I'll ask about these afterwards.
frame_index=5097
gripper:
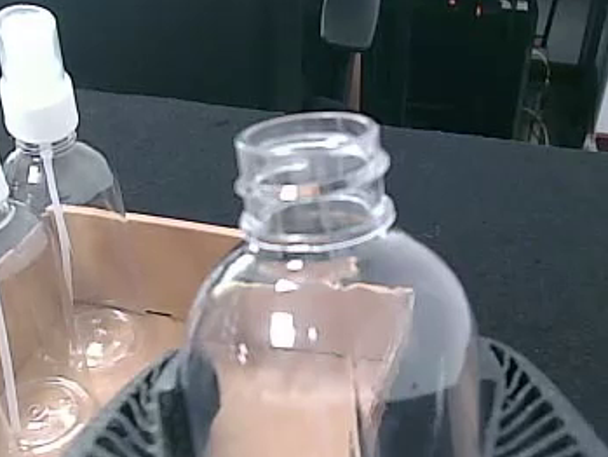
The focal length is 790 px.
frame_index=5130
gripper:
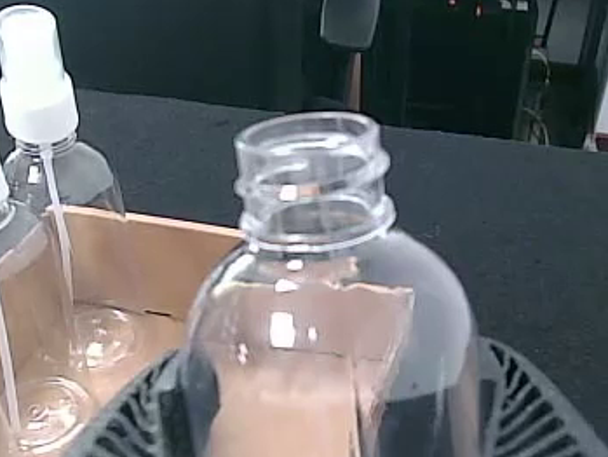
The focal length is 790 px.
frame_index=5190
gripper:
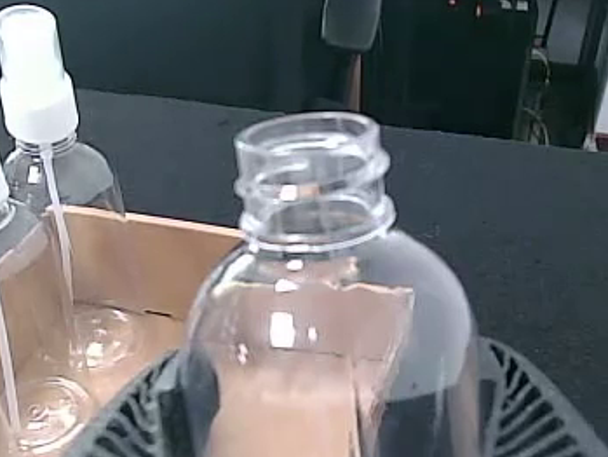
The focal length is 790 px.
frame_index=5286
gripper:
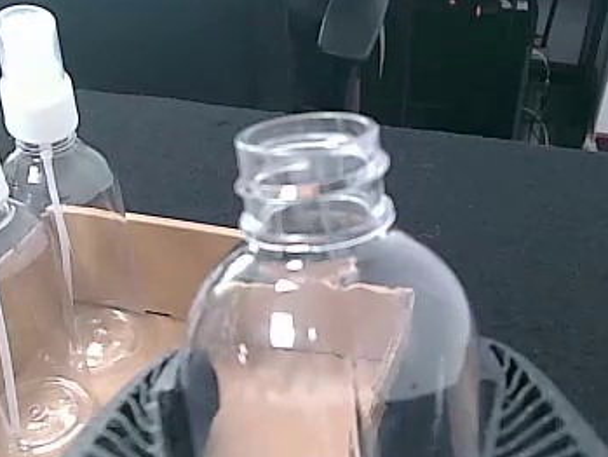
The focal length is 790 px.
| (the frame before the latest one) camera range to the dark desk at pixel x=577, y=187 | 431 mm |
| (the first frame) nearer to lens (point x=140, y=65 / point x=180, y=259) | point x=180, y=259 |
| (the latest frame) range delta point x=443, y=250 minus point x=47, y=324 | 94 mm |
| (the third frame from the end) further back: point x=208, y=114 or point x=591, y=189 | point x=208, y=114 |
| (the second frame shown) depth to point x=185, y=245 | 331 mm |
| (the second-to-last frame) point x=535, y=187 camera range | 433 mm |
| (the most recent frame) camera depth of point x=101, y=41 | 818 mm |
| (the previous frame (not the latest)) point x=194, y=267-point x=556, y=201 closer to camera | point x=194, y=267 |
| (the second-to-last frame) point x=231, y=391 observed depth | 113 mm |
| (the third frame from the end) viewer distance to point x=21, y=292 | 271 mm |
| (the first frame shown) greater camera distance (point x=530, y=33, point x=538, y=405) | point x=530, y=33 |
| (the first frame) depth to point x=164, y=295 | 353 mm |
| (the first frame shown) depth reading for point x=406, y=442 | 110 mm |
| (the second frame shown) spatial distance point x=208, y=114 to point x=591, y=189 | 241 mm |
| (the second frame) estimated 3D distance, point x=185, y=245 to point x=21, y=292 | 75 mm |
